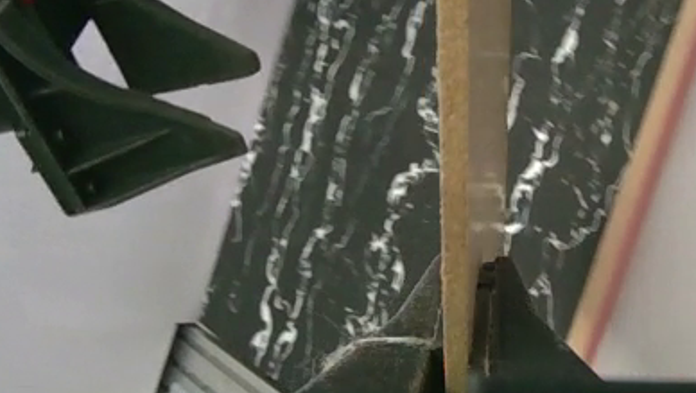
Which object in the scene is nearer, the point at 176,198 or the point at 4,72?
the point at 4,72

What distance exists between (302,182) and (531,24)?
0.963 feet

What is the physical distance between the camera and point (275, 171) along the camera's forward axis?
822 mm

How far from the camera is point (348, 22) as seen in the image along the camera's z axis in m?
0.774

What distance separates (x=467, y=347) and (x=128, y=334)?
0.811 metres

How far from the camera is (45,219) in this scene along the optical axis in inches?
31.01

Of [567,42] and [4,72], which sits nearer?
[4,72]

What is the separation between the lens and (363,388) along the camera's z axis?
0.084m

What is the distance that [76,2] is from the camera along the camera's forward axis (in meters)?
0.446

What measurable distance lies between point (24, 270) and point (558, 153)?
0.512 metres

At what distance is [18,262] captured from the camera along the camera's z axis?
30.87 inches

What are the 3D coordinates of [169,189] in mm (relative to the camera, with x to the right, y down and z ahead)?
(-175, -8, 846)

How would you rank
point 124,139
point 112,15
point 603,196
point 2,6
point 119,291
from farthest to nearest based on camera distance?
point 119,291
point 603,196
point 112,15
point 124,139
point 2,6

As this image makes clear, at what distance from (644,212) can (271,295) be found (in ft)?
1.342

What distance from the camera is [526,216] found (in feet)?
1.826

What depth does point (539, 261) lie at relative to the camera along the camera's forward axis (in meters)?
0.541

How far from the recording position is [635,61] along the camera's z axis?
1.666 feet

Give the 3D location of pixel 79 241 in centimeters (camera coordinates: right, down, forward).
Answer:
(-24.8, 4.2, 81.0)

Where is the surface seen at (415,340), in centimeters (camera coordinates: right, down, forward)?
(0.9, 1.8, 10.0)

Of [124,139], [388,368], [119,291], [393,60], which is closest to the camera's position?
[388,368]

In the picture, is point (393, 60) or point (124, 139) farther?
point (393, 60)

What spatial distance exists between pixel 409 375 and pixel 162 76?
41.5cm

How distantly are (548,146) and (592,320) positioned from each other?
0.445ft
